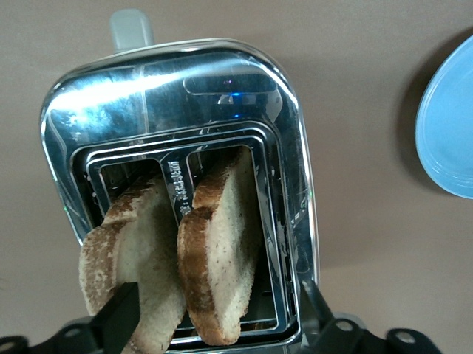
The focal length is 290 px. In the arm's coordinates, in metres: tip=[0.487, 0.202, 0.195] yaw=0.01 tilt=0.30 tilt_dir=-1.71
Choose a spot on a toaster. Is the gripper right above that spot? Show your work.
Toaster: at (162, 96)
Spot straight below the gripper: (220, 288)
Offset right in the picture ≈ -0.027 m
Offset up in the picture ≈ 0.105 m
Picture right, in the arm's axes = (cos(yaw), sin(yaw)) = (cos(0.01), sin(0.01)) = (1.000, 0.010)
Picture up, in the arm's axes = (-sin(yaw), cos(yaw)) = (-0.010, 1.000)
Move = offset right · picture right + offset up · picture up = -0.027 · (1.000, 0.010) + 0.105 · (-0.010, 1.000) = (-0.028, 0.105) m
New position = tip + move = (0.487, 0.202) + (-0.028, 0.105) = (0.459, 0.307) m
Distance to move = √((-0.028)² + 0.105²) = 0.109 m
Lined up (within 0.02 m)? 0.109 ≥ 0.02, so no
